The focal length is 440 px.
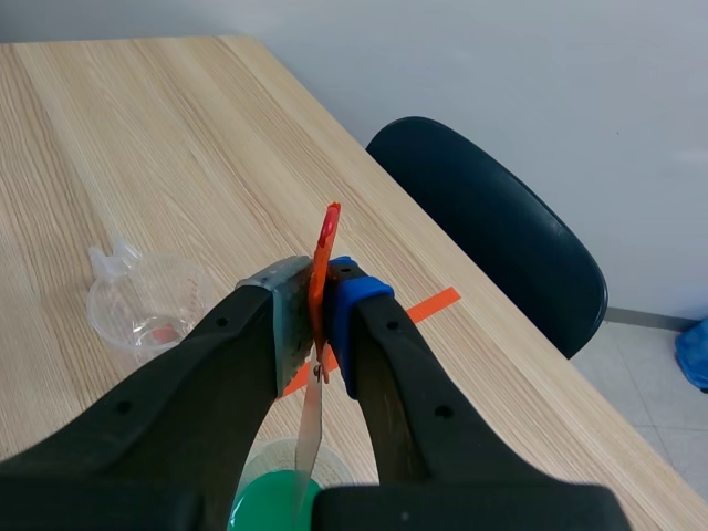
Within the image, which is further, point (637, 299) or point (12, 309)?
point (637, 299)

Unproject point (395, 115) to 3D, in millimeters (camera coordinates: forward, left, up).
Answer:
(973, -78, 332)

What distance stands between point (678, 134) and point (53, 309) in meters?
1.272

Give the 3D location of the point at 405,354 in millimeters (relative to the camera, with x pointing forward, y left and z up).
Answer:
(79, -8, -17)

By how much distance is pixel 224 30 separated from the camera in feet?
2.700

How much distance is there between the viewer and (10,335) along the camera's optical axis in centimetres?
38.2

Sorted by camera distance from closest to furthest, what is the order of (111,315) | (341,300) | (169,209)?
1. (341,300)
2. (111,315)
3. (169,209)

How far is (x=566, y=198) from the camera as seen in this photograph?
117.8cm

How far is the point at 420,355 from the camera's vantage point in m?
0.079

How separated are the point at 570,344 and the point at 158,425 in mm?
568

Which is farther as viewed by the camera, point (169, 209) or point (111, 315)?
point (169, 209)

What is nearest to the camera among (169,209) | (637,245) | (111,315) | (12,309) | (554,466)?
(111,315)

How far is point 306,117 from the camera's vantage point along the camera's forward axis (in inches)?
28.20

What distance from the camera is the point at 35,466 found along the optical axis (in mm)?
52

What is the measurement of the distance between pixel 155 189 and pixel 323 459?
37.7cm

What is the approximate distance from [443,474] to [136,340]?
0.418m

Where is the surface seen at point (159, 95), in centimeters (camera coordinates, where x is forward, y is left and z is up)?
(65.2, 30.5, 25.5)

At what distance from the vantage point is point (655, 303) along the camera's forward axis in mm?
1582

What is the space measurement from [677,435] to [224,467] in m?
1.840

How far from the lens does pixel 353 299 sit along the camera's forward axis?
0.102m

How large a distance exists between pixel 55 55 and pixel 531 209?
74.2cm

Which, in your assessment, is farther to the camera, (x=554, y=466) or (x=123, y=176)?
(x=123, y=176)

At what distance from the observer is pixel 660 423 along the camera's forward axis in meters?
1.463
